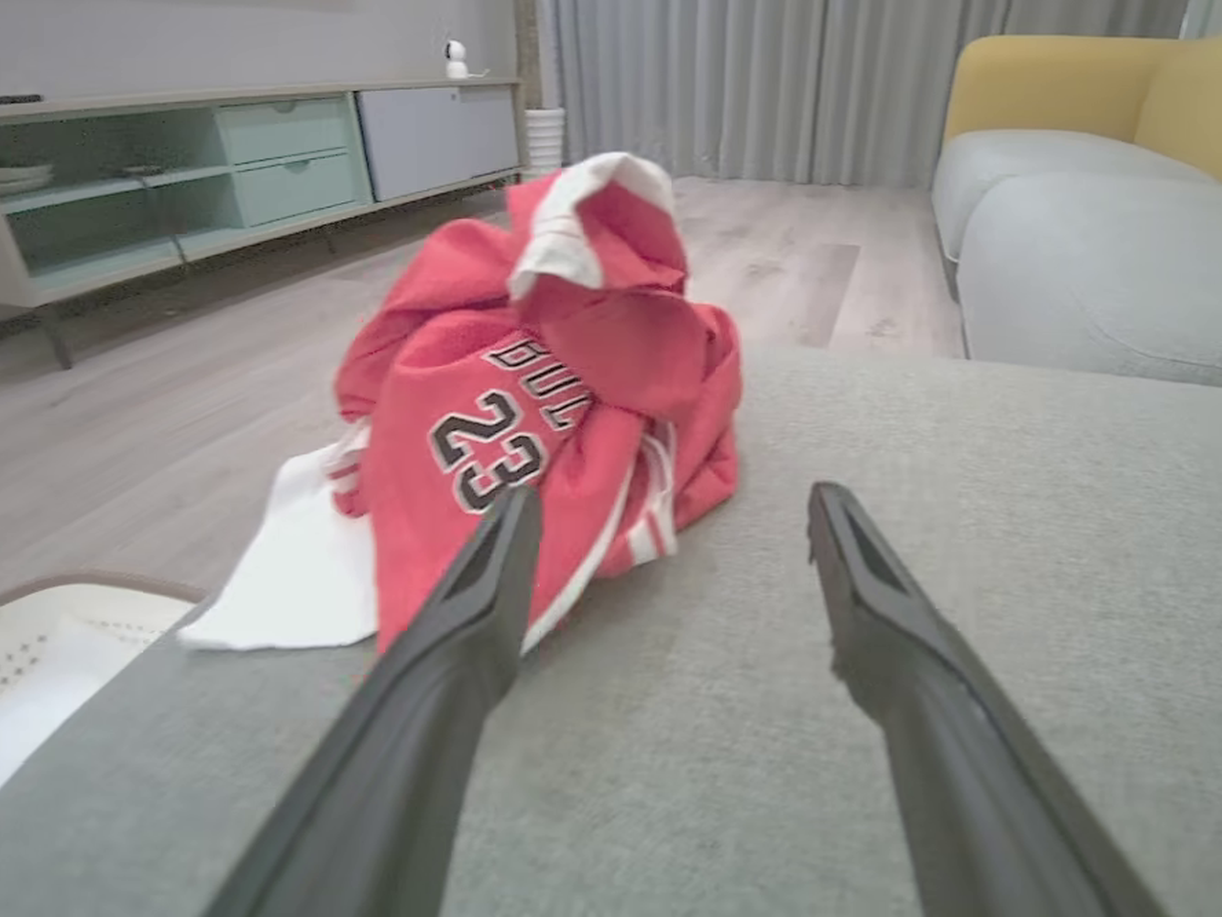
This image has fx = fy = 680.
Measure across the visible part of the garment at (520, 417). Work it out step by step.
Actual size ≈ 18.3 cm
Endpoints: (335, 501), (731, 323)
Size in the image = √((731 − 335)² + (501 − 323)²) = 434 px
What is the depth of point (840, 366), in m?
0.429
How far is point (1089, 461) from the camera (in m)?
0.310
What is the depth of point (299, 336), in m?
1.534
